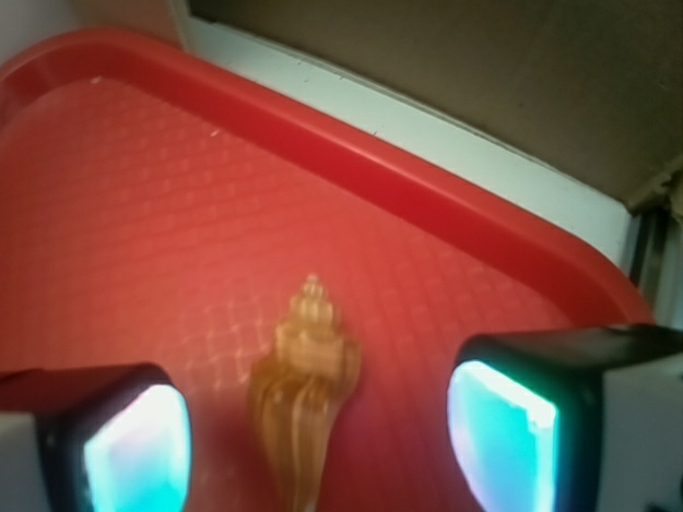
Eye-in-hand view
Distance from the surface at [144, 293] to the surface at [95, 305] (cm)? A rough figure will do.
2 cm or so.
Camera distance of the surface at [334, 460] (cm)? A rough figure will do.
11 cm or so.
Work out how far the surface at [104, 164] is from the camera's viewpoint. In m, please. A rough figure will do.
0.14 m from the camera.
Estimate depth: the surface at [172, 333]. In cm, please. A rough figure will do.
It's 12 cm away.
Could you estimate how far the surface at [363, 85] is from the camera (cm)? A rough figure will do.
Looks like 17 cm.
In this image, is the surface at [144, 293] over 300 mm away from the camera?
no
